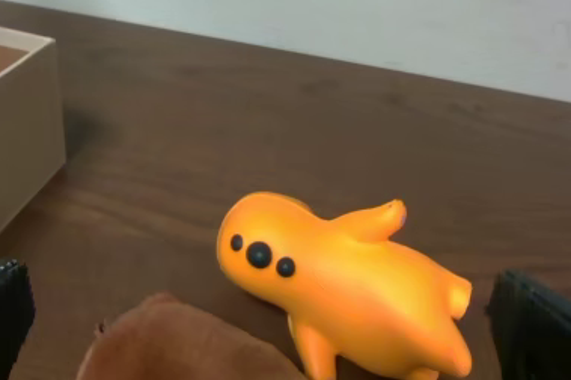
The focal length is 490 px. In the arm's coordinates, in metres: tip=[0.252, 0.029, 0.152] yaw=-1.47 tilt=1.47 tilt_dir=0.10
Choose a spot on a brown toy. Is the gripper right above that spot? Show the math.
Brown toy: pixel (193, 350)
Going straight down, the gripper lands: below the picture
Offset right in the picture ≈ -0.017 m
Offset up in the picture ≈ 0.057 m
Picture right, in the arm's axes = (cos(yaw), sin(yaw)) = (cos(-1.47), sin(-1.47)) = (0.101, -0.995)
Picture up, in the arm's axes = (-sin(yaw), cos(yaw)) = (0.995, 0.101)
Move = offset right * picture right + offset up * picture up = -0.017 * (0.101, -0.995) + 0.057 * (0.995, 0.101) = (0.055, 0.023) m
Goal = tip + move = (0.252, 0.029) + (0.055, 0.023) = (0.307, 0.052) m
Length of the move = sqrt(0.055^2 + 0.023^2) = 0.060 m
Lined up (within 0.02 m)? 0.060 >= 0.02, so no
